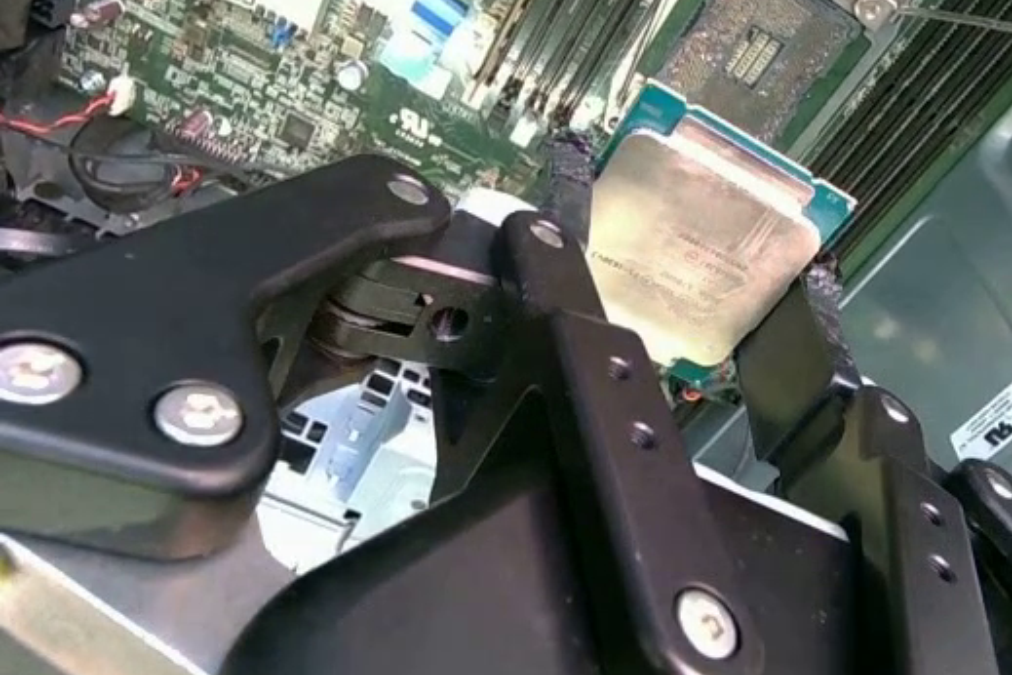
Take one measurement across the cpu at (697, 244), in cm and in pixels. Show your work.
Real size ≈ 4.3 cm
Edges: (592, 180), (780, 295)
Apparent size = sqrt((780 - 592)^2 + (295 - 180)^2) = 220 px
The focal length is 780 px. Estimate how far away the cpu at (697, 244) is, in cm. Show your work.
Distance from the camera = focal length * real size / apparent size = 780 * 4.3 / 220 = 15.2 cm
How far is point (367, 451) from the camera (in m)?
0.30
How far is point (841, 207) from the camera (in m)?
0.14
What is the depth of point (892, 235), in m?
0.31
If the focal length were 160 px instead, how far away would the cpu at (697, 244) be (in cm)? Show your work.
Distance from the camera = focal length * real size / apparent size = 160 * 4.3 / 220 = 3.1 cm
